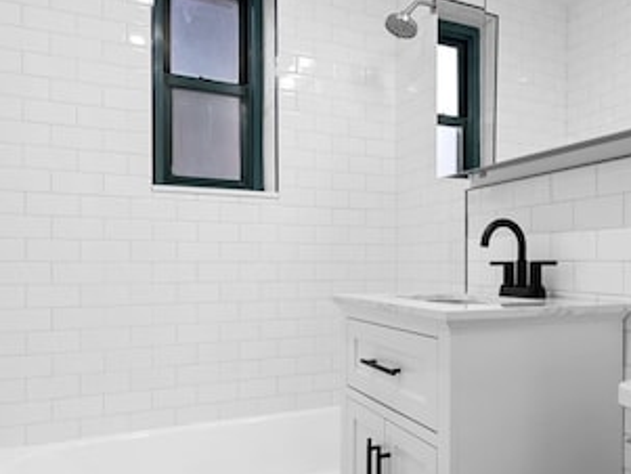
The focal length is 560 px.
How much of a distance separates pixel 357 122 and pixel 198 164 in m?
0.73

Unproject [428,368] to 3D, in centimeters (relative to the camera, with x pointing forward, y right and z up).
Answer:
(120, 26, -29)

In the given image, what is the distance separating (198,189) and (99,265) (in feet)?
1.53

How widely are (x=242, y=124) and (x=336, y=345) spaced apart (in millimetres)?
1088

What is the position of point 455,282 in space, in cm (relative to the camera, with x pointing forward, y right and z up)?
(208, 55, -17)

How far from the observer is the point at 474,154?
1821 mm

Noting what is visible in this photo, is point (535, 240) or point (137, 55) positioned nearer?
point (535, 240)

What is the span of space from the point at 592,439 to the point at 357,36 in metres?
2.02

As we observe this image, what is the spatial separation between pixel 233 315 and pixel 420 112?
46.6 inches

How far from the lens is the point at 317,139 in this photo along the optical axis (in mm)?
2539

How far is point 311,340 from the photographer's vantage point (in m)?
2.53

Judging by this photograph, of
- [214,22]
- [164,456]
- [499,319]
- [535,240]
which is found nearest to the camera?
[499,319]

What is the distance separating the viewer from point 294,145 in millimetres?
2507

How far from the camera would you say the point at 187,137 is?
2570 millimetres

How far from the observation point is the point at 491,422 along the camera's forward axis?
3.73 ft

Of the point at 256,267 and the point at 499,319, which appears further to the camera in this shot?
the point at 256,267

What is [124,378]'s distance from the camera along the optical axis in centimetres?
228

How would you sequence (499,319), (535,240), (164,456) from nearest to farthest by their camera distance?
(499,319), (535,240), (164,456)

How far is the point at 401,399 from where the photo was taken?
131 cm

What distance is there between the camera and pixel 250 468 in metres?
2.35

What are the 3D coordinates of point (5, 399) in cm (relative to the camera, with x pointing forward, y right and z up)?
(215, -108, -58)

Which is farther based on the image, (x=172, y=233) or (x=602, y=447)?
(x=172, y=233)

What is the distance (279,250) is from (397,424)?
1.28 m
